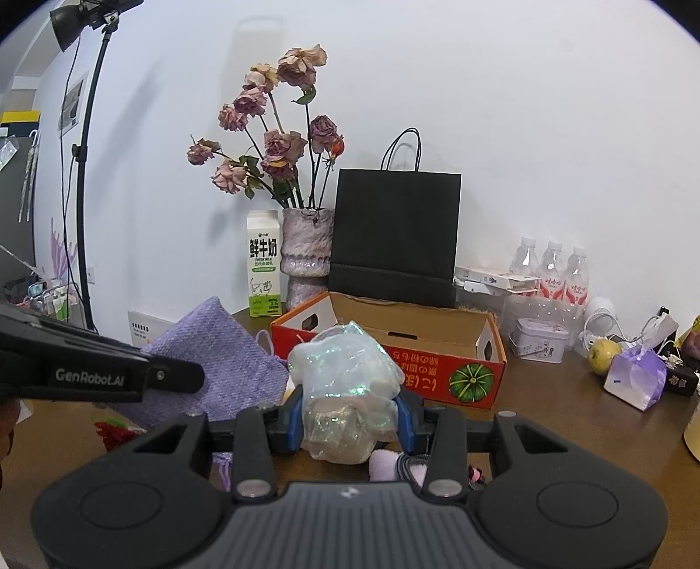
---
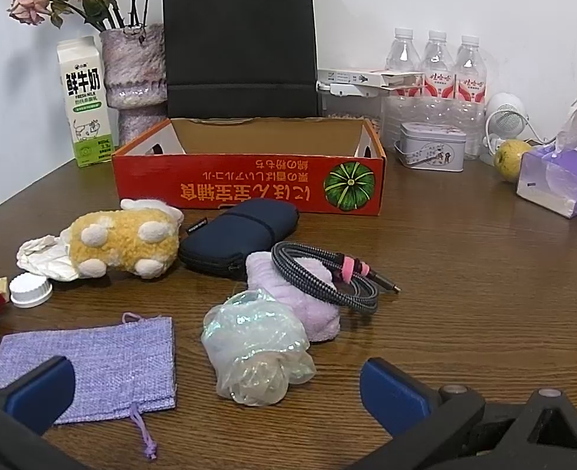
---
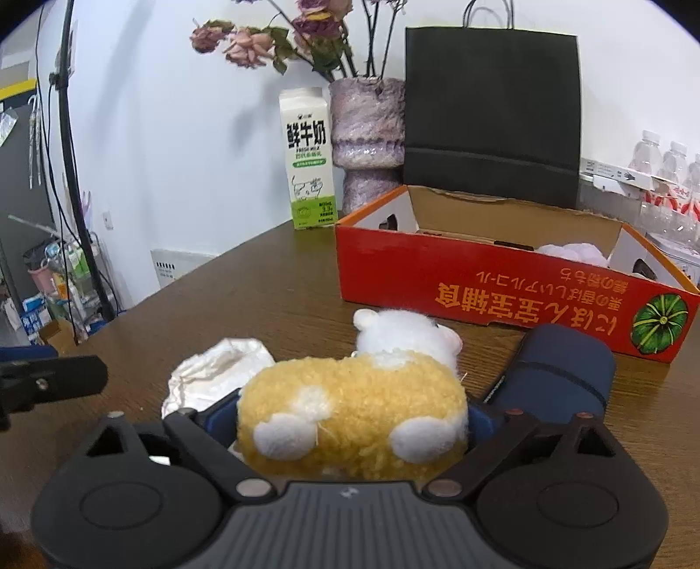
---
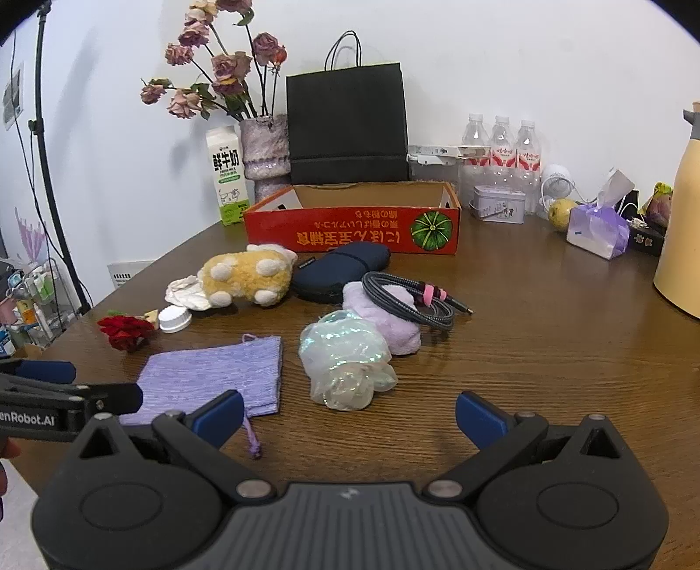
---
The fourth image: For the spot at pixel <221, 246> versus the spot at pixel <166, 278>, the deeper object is the spot at pixel <221, 246>.
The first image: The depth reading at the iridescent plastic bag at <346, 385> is 12.0 cm.
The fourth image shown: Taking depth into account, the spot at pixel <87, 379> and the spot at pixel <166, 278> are 24.3 cm apart.
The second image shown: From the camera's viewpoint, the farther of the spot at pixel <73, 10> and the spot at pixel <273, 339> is the spot at pixel <73, 10>.
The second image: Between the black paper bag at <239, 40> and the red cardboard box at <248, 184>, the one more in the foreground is the red cardboard box.
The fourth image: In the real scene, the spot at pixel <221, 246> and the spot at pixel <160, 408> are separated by 41.3 cm, point to point.
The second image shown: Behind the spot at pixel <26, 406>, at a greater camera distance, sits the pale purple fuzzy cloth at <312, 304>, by 20.9 cm.
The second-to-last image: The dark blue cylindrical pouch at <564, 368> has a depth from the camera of 15.6 cm.
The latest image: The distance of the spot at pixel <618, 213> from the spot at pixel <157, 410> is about 79.8 cm.
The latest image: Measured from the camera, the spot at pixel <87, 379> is 26.1 cm away.
